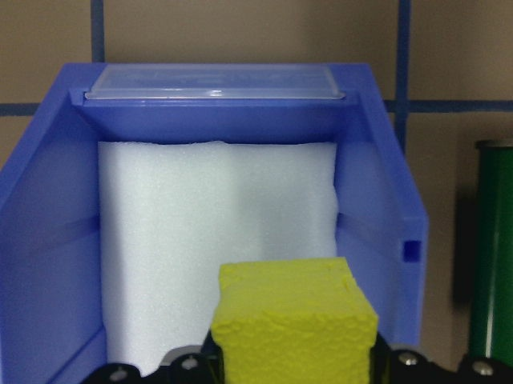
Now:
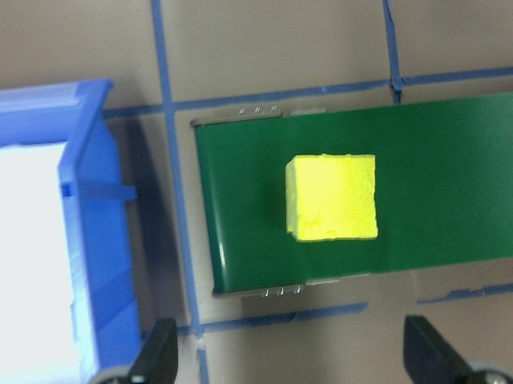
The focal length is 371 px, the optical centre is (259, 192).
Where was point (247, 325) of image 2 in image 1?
out of view
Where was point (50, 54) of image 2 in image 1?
[255, 16]
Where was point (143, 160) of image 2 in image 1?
hidden
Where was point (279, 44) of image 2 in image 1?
out of view
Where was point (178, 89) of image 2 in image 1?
[418, 83]
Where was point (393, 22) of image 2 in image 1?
out of view
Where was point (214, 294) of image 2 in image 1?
hidden
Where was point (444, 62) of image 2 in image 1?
out of view
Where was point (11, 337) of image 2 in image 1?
out of view
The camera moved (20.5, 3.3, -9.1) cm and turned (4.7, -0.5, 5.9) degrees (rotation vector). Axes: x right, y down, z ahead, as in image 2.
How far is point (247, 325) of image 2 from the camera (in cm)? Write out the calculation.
In image 1: out of view, so can't triangulate
Estimated depth: about 39.3 cm
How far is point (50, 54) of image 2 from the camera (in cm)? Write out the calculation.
In image 1: (255, 16)
Lens distortion: small
Corrected for the turn = (255, 16) rotated by (-4.7, 0.5, -5.9) degrees = (242, 53)
Disparity in x = 242 - 50 = 192 px
Pixels from centre = 242 - 259 = -17 px
Depth = (focal length * move right - pixels from centre * move ahead) / disparity = (371 * 20.5 - (-17) * (-9.1)) / 192 = (7605.5 - 154.7) / 192 = 7450.8 / 192 = 38.8 cm
